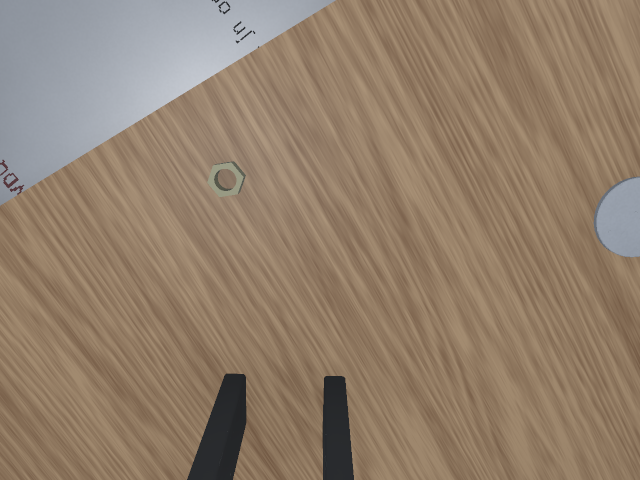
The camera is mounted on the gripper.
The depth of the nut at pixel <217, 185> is 5.9 inches.
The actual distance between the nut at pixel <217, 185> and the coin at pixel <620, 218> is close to 4.9 inches.
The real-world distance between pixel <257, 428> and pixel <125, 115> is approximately 4.4 inches.
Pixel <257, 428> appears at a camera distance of 6.8 inches.
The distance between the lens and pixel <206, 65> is 5.8 inches.
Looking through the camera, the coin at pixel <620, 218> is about 6.0 inches away.
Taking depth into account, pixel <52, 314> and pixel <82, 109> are 2.7 inches apart.
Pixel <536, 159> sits 6.0 inches from the camera.
